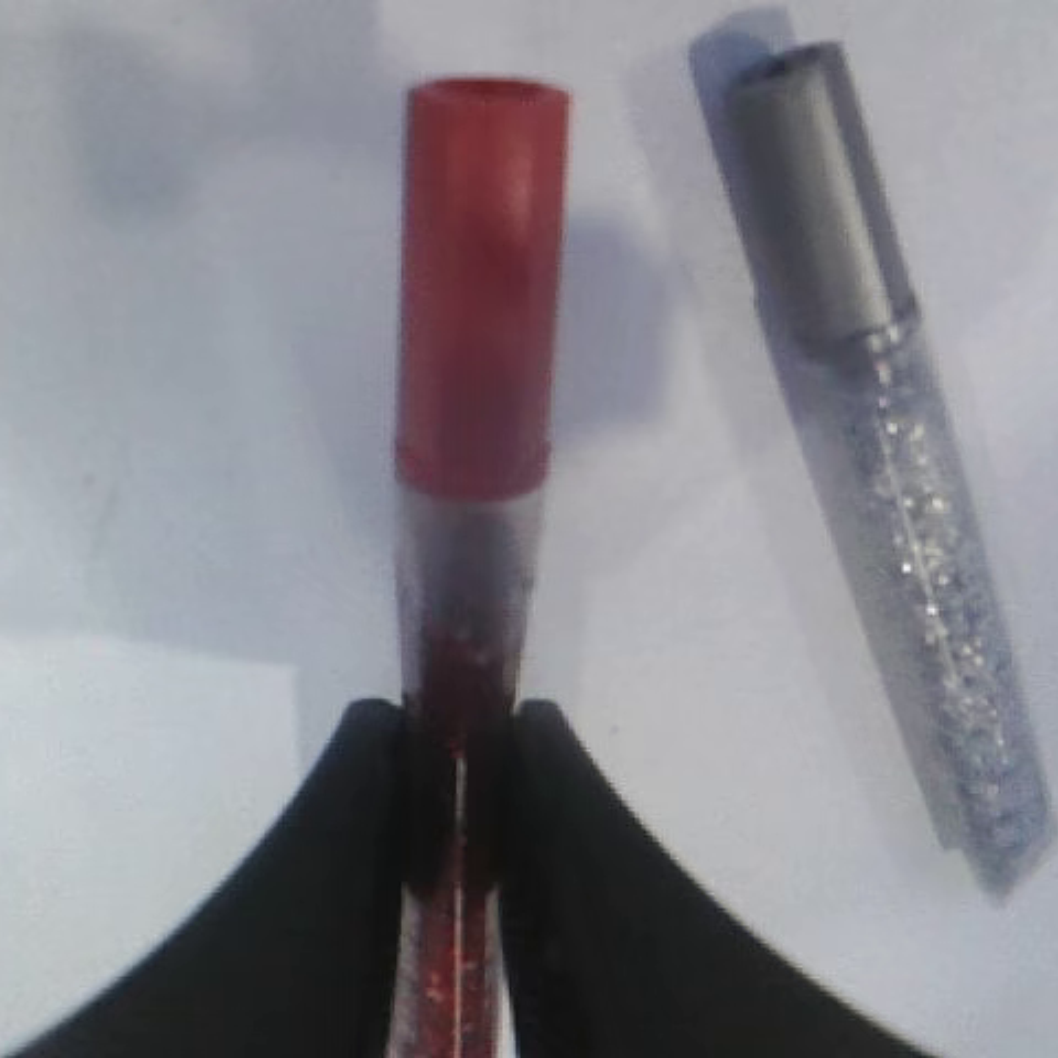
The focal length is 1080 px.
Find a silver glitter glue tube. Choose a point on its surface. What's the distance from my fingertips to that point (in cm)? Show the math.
Where the fingertips would meet: at (452, 779), depth ≈ 12.0 cm
Silver glitter glue tube: at (884, 422), depth ≈ 12.7 cm
Forward = object depth − fingertip depth = 12.7 − 12.0 = 0.7 cm
Right of the fingertips ≈ 5.1 cm
Down from the fingertips ≈ -4.0 cm
Distance = √(forward² + right² + down²) = √(0.7² + 5.1² + (-4.0)²) = 6.5 cm
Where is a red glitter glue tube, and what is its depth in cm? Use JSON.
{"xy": [481, 331], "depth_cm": 8.7}
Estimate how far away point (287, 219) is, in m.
0.120
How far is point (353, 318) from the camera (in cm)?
12.5
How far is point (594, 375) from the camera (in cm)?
13.2
